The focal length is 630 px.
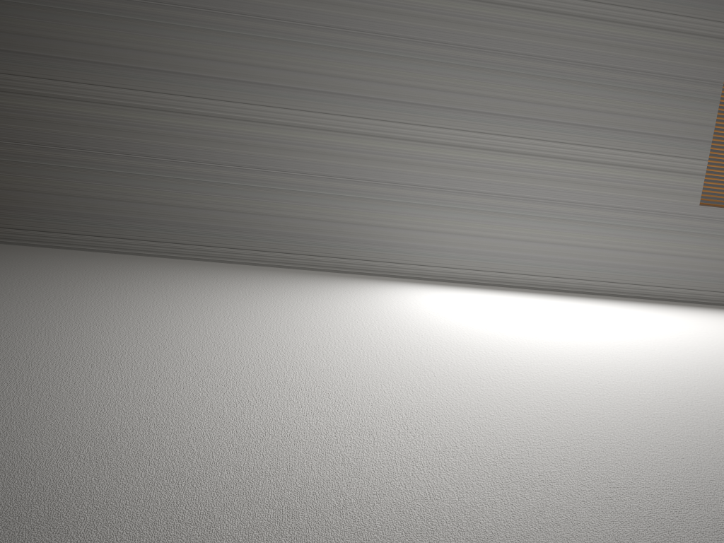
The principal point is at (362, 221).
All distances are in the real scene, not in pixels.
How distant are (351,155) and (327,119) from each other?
26cm

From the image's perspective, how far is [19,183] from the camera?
3.56 metres

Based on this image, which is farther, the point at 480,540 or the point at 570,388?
the point at 570,388

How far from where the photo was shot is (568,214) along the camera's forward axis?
13.2ft

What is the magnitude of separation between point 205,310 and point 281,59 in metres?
1.59

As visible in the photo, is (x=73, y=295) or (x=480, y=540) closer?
(x=480, y=540)

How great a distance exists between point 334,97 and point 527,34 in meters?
1.24

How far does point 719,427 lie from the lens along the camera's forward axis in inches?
87.7

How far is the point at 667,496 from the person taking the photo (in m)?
1.72

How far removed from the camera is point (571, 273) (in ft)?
13.4

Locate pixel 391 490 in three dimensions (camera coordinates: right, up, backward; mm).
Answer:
(74, -683, -1587)

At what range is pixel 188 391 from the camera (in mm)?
2006

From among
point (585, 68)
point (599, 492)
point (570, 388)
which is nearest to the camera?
point (599, 492)

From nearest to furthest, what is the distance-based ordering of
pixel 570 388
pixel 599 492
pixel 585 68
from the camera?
pixel 599 492 → pixel 570 388 → pixel 585 68

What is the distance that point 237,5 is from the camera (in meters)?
3.57

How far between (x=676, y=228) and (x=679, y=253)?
0.59 ft

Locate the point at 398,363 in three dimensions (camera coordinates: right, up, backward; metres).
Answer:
(0.14, -0.56, -2.47)

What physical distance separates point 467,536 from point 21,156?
3216 millimetres

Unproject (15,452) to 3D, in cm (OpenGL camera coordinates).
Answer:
(-86, -57, -155)

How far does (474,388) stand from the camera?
2313 mm

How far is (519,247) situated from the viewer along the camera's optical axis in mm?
4019

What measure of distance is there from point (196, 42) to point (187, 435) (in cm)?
249

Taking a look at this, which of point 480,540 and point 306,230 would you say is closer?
point 480,540
